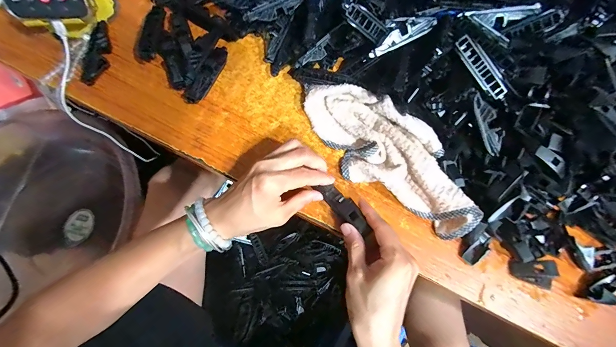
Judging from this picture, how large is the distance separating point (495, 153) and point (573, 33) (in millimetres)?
145

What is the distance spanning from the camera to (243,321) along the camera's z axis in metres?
0.57

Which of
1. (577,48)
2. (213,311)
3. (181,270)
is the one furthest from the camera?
(213,311)

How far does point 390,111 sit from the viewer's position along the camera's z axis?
32.8 centimetres

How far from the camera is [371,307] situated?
0.826 feet

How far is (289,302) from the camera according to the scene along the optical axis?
2.022 feet

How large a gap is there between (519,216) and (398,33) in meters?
0.23

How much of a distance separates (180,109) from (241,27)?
0.12 meters

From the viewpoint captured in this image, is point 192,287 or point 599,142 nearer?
point 599,142

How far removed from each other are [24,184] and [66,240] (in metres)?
0.15

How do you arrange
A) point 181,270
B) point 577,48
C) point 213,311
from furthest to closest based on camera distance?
point 213,311 → point 181,270 → point 577,48

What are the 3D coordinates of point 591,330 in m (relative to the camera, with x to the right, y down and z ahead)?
(0.300, 0.166, 0.311)

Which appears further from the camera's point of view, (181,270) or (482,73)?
(181,270)

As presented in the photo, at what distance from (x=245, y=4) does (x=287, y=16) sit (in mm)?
52

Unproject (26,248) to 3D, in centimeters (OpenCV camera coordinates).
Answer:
(-54.0, 14.3, 56.4)

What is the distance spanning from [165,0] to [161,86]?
0.11 metres

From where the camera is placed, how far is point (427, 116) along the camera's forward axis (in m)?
0.34

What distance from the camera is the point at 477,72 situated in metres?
0.31

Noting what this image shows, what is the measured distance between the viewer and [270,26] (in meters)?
0.37

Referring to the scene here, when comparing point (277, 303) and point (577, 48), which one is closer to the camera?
point (577, 48)

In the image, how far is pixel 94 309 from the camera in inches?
10.72

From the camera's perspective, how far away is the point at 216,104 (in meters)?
0.35

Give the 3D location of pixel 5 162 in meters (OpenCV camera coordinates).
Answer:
(-0.593, -0.022, 0.576)
